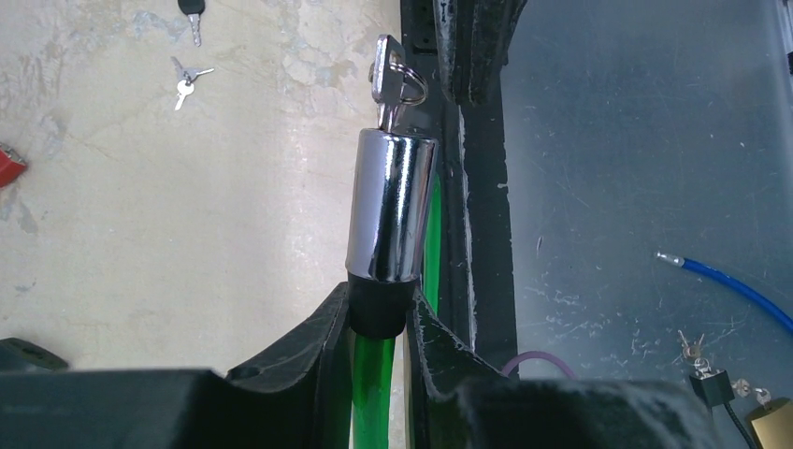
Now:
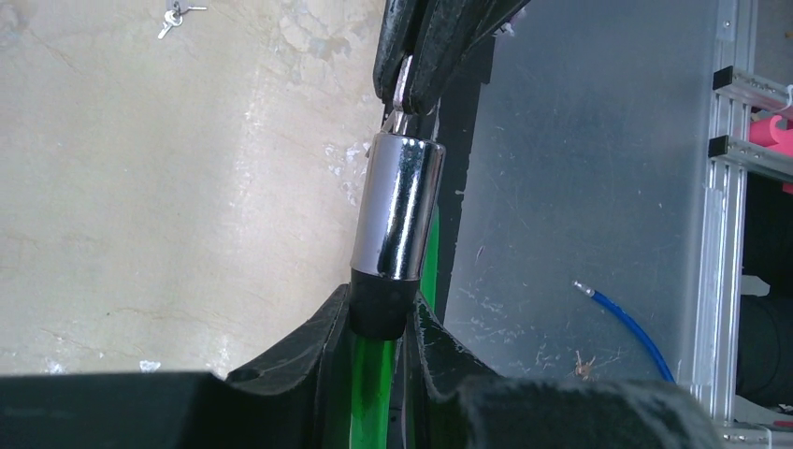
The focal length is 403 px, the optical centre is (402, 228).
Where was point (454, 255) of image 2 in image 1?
[512, 253]
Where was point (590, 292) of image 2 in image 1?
[679, 261]
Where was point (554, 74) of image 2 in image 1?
[577, 34]
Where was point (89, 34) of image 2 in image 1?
[117, 123]
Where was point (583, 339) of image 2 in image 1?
[683, 315]
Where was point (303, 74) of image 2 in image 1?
[316, 106]
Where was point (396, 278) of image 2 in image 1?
moved
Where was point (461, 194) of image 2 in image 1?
[504, 186]
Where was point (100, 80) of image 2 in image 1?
[134, 163]
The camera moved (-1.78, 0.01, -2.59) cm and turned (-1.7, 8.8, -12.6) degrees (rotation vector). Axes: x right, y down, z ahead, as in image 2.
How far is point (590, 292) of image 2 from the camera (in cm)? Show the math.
Same point in image 1: (679, 261)
Lens distortion: small
With the camera's turn undone = (679, 261) rotated by (1.7, -8.8, 12.6) degrees = (585, 295)
Disparity in x = 585 - 590 = -5 px, too small to triangulate
Estimated depth ≈ 52.4 cm
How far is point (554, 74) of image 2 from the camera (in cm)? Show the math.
Same point in image 1: (577, 34)
Lens distortion: small
With the camera's turn undone = (577, 34) rotated by (1.7, -8.8, 12.6) degrees = (546, 66)
Disparity in x = 546 - 554 = -8 px, too small to triangulate
Estimated depth ≈ 53.9 cm
